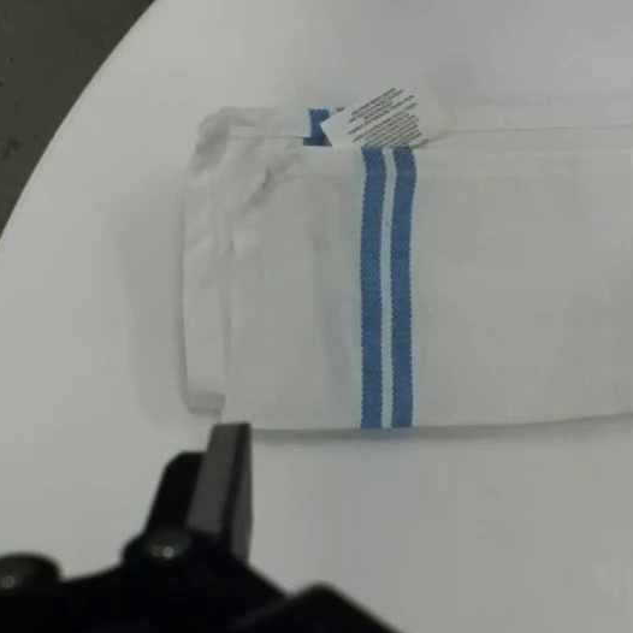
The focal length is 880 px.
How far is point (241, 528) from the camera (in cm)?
13.1
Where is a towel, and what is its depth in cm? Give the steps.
Location: (550, 284)
Opposite edges: (530, 102), (542, 423)
Apparent size = √((542 − 530)² + (423 − 102)²) = 321 px
Physical size ≈ 15.8 cm
Distance = focal length × physical size ÷ apparent size = 880 × 15.8 ÷ 321 = 43.3 cm
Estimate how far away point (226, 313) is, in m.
0.425
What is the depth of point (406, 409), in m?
0.431
